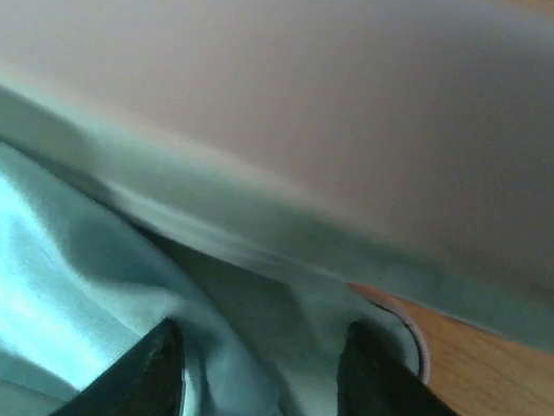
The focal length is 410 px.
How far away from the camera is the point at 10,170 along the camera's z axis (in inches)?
3.83

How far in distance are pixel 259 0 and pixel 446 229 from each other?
0.070 m

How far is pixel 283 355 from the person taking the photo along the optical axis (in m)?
0.100

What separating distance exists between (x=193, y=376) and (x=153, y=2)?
0.093 m

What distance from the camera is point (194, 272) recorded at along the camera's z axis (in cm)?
10.1

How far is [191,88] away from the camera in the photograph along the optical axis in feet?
0.323

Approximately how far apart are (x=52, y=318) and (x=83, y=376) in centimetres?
1.7

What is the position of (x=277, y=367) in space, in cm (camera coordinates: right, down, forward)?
(0.0, 3.8, 10.0)

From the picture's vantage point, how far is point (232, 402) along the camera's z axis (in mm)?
97

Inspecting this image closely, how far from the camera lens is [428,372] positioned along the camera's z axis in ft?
0.330

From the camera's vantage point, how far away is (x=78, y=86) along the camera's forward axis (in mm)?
98

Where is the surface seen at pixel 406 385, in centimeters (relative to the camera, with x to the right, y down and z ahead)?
(2.1, 2.9, 6.8)

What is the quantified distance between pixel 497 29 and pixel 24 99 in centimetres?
11.3

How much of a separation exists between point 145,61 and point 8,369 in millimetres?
88

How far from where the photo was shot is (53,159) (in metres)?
0.101

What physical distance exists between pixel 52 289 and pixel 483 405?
10.7 centimetres

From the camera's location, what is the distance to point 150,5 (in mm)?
101

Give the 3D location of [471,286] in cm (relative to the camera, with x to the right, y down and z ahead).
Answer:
(4.3, 1.7, 9.4)
